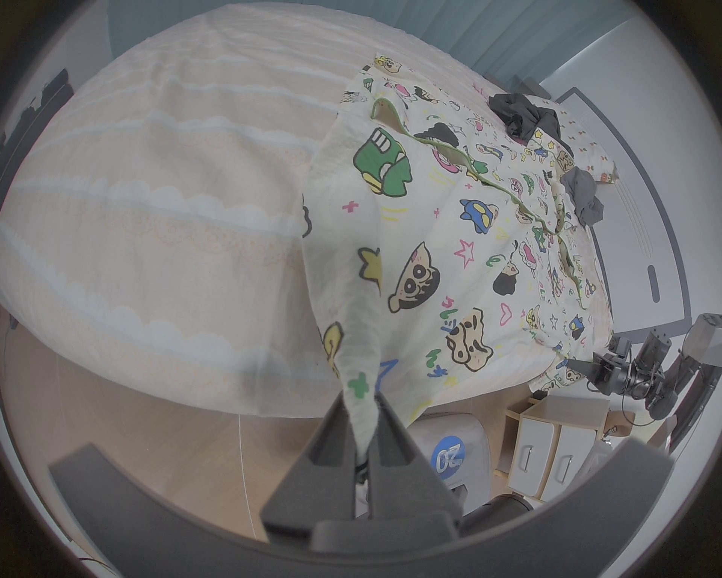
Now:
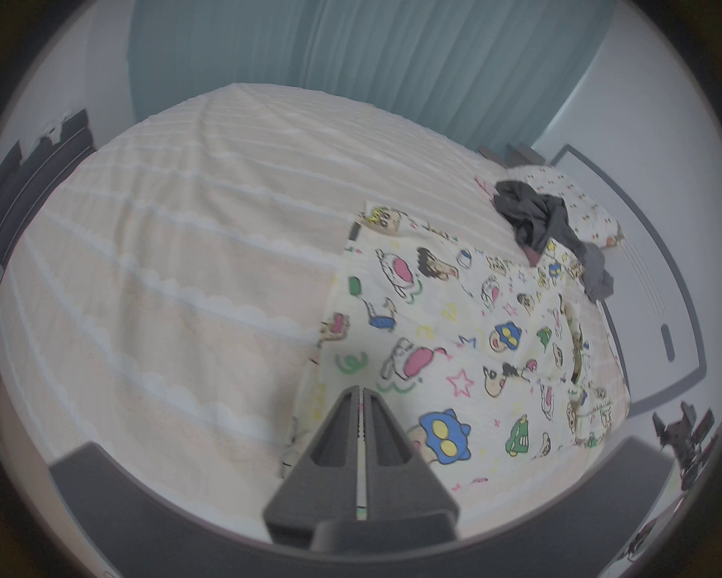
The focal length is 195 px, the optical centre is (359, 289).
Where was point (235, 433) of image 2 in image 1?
[262, 137]
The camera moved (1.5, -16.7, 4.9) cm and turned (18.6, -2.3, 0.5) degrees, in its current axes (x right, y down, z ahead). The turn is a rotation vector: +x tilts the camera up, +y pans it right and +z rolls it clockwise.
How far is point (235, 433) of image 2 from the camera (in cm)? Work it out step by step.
In image 1: (262, 137)
Lens distortion: too large to triangulate
Estimated depth ≈ 9.9 cm
